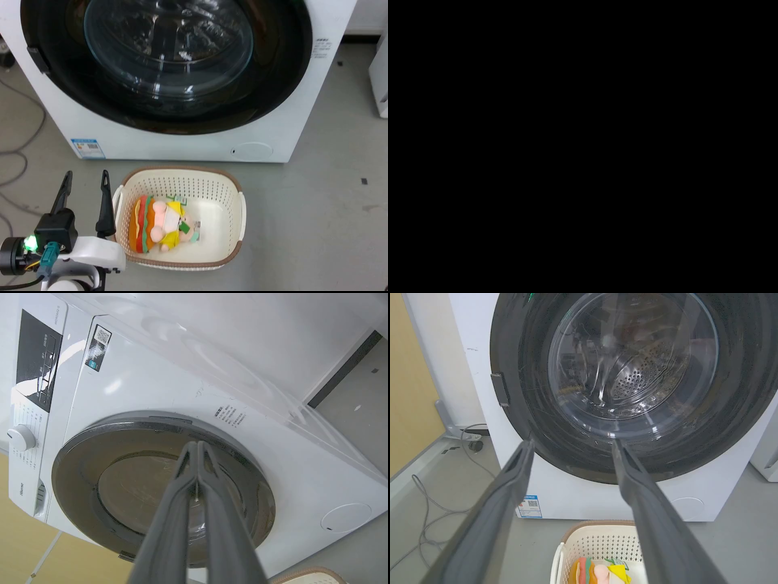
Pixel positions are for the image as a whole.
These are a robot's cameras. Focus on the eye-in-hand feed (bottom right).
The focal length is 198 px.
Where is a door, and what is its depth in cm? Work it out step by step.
Location: (744, 393)
Opposite edges: (494, 388), (777, 388)
Size in the image = 777 − 494 = 283 px
Physical size ≈ 48.4 cm
Distance = focal length × physical size / size in the image = 198 × 48.4 / 283 = 33.9 cm
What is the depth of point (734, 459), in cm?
44.7
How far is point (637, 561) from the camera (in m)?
0.51
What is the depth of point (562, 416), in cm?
42.7
